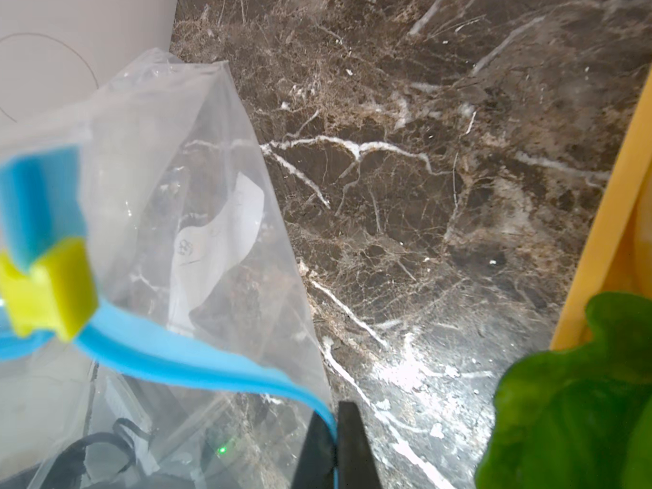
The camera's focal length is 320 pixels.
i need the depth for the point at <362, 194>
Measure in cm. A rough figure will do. Close to 24 centimetres.
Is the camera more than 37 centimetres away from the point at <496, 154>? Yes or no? No
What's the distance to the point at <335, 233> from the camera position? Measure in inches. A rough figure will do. The camera is 10 inches from the point at <335, 233>.
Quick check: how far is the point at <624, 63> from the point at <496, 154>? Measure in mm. Close to 66 millimetres.
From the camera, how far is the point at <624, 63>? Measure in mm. It's about 150 millimetres away.
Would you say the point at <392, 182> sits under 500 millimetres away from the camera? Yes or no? Yes
